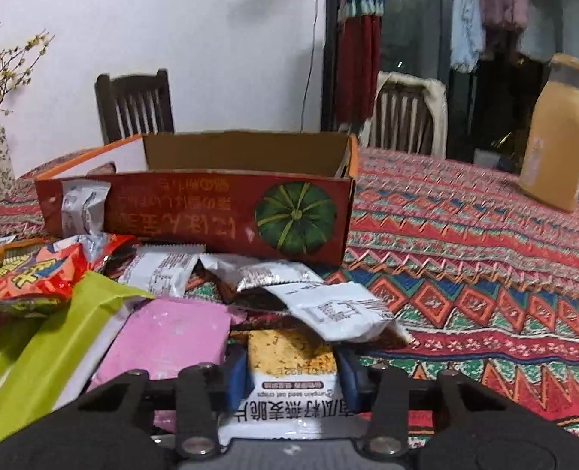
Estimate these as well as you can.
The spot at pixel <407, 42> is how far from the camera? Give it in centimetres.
165.7 cm
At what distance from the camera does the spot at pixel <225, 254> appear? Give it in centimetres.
25.1 cm
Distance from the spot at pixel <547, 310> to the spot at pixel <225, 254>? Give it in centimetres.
27.5 cm
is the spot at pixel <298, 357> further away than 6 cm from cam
yes
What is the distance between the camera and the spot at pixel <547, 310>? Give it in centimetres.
19.8 cm
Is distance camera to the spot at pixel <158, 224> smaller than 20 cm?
no
